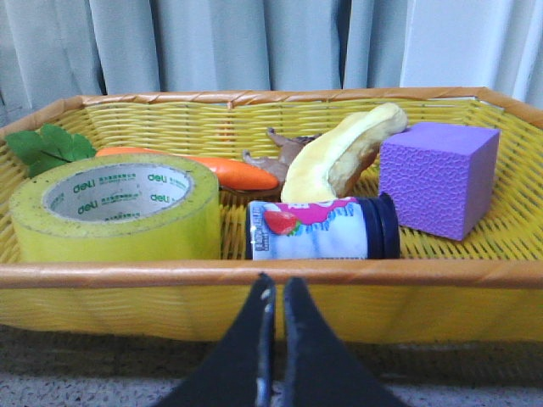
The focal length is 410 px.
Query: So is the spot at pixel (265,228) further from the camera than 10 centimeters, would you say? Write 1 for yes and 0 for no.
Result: 1
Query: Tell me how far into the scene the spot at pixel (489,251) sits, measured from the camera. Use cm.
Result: approximately 26.7 centimeters
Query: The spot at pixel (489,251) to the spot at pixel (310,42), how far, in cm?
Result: approximately 41.6 centimeters
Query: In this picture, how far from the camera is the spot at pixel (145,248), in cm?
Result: approximately 20.1 centimeters
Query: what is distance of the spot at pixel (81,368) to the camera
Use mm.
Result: approximately 196 millimeters
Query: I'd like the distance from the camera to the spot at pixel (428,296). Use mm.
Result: approximately 154 millimeters
